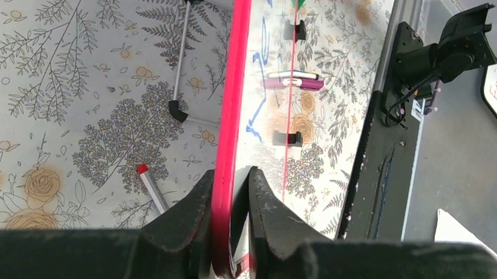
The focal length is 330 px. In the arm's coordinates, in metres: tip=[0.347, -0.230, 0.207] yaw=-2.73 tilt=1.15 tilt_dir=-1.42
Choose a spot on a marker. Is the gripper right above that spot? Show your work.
Marker: pixel (143, 172)
Spot straight below the gripper: (133, 192)
Error right in the picture ≈ 0.007 m
Error up in the picture ≈ 0.019 m
Picture right, in the arm's axes = (cos(yaw), sin(yaw)) = (cos(-2.73), sin(-2.73)) = (-0.916, -0.400)
Picture up, in the arm's axes = (-sin(yaw), cos(yaw)) = (0.400, -0.916)
Move = error right × picture right + error up × picture up = 0.007 × (-0.916, -0.400) + 0.019 × (0.400, -0.916) = (0.001, -0.020) m
Goal = tip + move = (0.347, -0.230) + (0.001, -0.020) = (0.348, -0.250) m
Distance to move = √(0.001² + (-0.020)²) = 0.02002 m
Lined up (within 0.02 m)? 0.02002 ≥ 0.02, so no
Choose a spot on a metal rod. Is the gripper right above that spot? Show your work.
Metal rod: pixel (188, 3)
Spot straight below the gripper: (133, 192)
Error right in the picture ≈ 0.047 m
Error up in the picture ≈ 0.217 m
Picture right, in the arm's axes = (cos(yaw), sin(yaw)) = (cos(-2.73), sin(-2.73)) = (-0.916, -0.400)
Picture up, in the arm's axes = (-sin(yaw), cos(yaw)) = (0.400, -0.916)
Move = error right × picture right + error up × picture up = 0.047 × (-0.916, -0.400) + 0.217 × (0.400, -0.916) = (0.044, -0.218) m
Goal = tip + move = (0.347, -0.230) + (0.044, -0.218) = (0.391, -0.448) m
Distance to move = √(0.044² + (-0.218)²) = 0.222 m
Lined up (within 0.02 m)? 0.222 ≥ 0.02, so no
